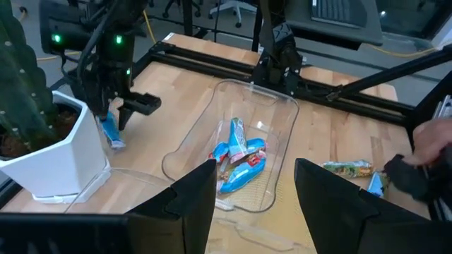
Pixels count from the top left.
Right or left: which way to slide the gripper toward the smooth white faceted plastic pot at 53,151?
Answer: Easy: left.
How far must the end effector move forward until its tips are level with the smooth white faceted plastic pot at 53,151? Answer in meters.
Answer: The smooth white faceted plastic pot at 53,151 is 0.173 m ahead.
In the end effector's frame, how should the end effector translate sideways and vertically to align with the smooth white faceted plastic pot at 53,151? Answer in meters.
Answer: The sideways and vertical offset from the gripper's axis to the smooth white faceted plastic pot at 53,151 is 0.242 m to the left and 0.074 m down.
